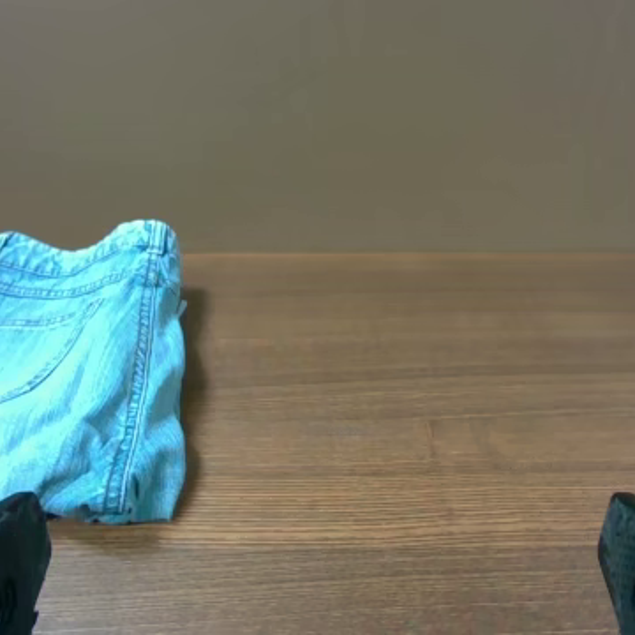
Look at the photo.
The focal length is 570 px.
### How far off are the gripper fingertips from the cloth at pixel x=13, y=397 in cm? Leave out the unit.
31.2

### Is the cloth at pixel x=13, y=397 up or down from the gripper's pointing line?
down

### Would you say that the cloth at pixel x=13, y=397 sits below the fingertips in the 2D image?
no

